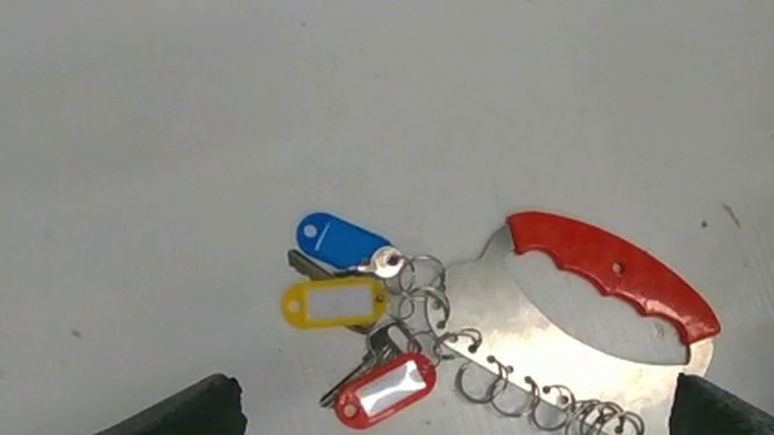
Input: A person faces the camera. To push the curved red plastic strip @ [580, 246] toward the yellow tag @ [349, 300], which way should they slide it, their left or right?
Output: Right.
Input: Suppose someone exchanges the positions of the blue tag @ [340, 245] and the curved red plastic strip; where would the curved red plastic strip sit relative to the blue tag @ [340, 245] in the photo, right or left?
Output: Left.
Input: In a coordinate system for this image where y increases upward, would the red-tagged key @ [386, 391] get a higher y value than the curved red plastic strip?
Output: No.
